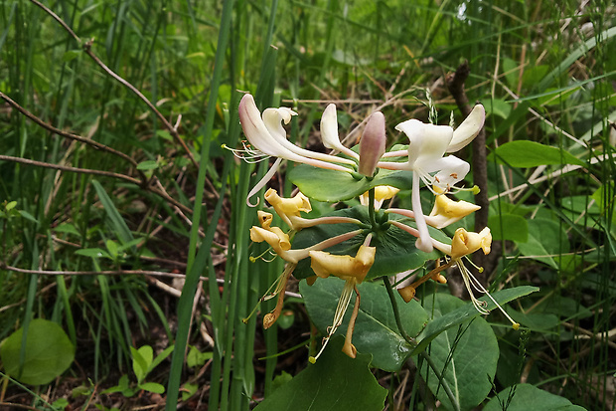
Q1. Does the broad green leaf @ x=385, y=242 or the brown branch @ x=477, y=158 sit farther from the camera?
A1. brown branch

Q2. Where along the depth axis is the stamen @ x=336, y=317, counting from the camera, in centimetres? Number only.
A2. 22.3

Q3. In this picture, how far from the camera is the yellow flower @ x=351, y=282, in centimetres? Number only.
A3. 21.6

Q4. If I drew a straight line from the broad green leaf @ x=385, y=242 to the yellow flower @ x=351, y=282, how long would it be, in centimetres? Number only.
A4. 1.5

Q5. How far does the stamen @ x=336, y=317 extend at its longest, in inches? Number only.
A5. 1.0

